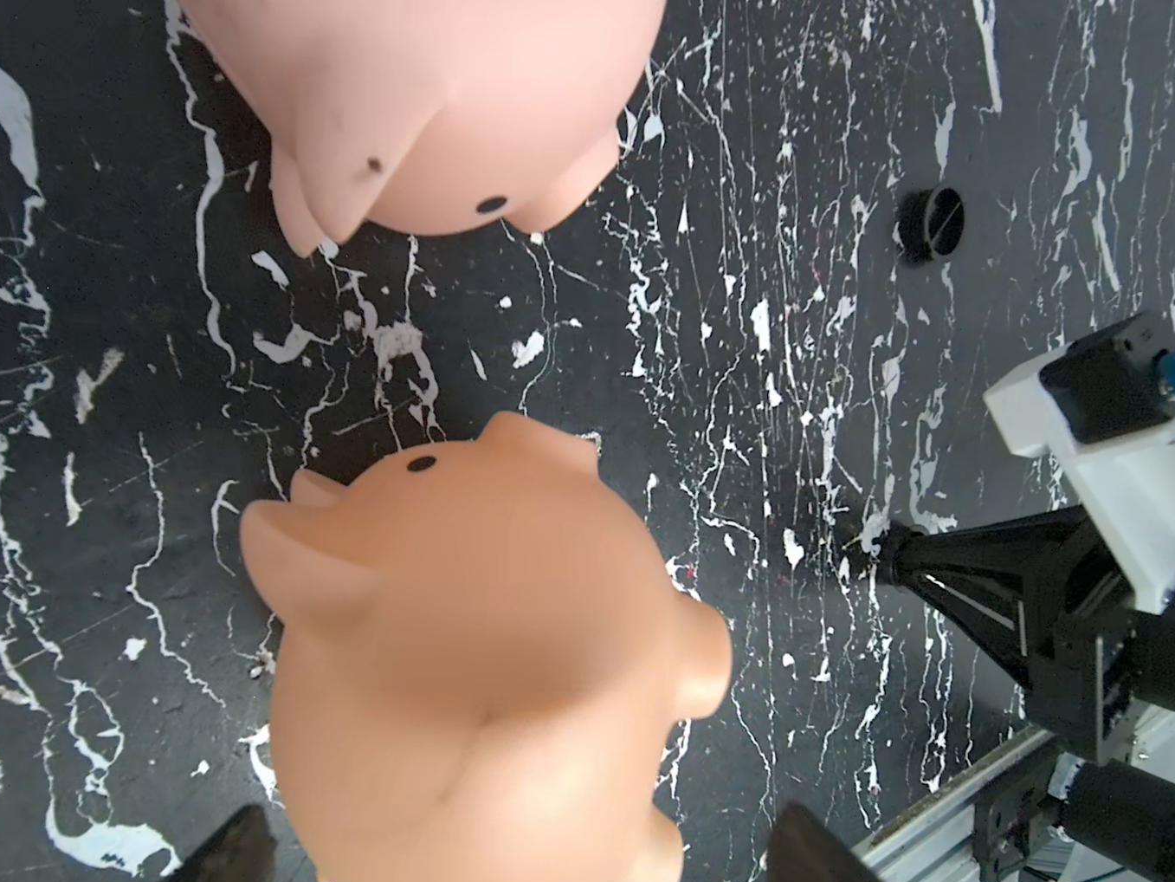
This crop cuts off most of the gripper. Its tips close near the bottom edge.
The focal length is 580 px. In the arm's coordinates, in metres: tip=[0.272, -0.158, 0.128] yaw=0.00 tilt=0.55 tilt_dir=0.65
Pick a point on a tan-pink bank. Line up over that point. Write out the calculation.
Tan-pink bank: at (501, 655)
Where the gripper would land: (490, 786)
Gap right in the picture ≈ 0.005 m
Gap up in the picture ≈ 0.021 m
Picture right, in the arm's axes = (cos(yaw), sin(yaw)) = (cos(0.00), sin(0.00)) = (1.000, 0.000)
Picture up, in the arm's axes = (-sin(yaw), cos(yaw)) = (0.000, 1.000)
Move = gap right * picture right + gap up * picture up = 0.005 * (1.000, 0.000) + 0.021 * (0.000, 1.000) = (0.005, 0.021) m
New position = tip + move = (0.272, -0.158) + (0.005, 0.021) = (0.277, -0.137) m
Distance to move = sqrt(0.005^2 + 0.021^2) = 0.022 m
Already lined up (within 0.02 m)? 0.022 >= 0.02, so no
